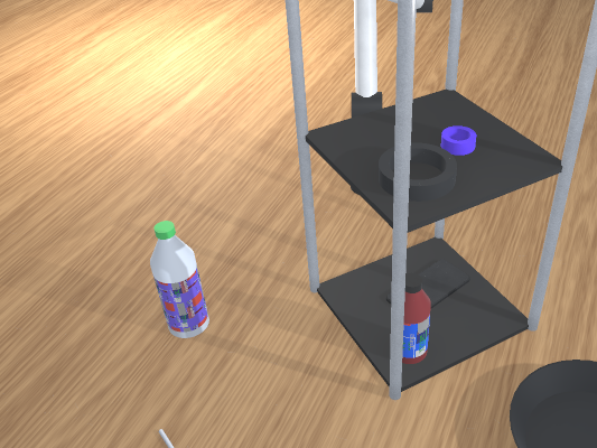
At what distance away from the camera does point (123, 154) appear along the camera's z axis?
63.03 inches

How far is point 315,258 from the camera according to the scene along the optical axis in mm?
1134

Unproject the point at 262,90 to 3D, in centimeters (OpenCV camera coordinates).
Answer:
(-9.7, -36.7, 181.5)

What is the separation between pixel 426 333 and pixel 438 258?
0.250 m

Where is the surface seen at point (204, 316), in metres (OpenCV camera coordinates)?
(-0.158, 0.156, 1.123)

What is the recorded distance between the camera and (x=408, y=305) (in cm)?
95.9

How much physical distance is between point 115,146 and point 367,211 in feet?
2.183

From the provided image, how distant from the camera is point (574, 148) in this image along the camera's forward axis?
84.9cm

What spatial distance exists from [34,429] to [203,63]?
1.247 meters

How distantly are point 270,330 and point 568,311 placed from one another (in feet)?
1.679

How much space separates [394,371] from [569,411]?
26.7 centimetres

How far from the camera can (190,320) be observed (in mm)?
1102

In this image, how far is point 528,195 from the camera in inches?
53.61

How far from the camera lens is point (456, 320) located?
1.091 metres

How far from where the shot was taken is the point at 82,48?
210.9cm

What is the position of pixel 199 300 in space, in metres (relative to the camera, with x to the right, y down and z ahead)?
(-0.162, 0.126, 1.097)

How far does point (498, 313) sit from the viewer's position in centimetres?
109.7
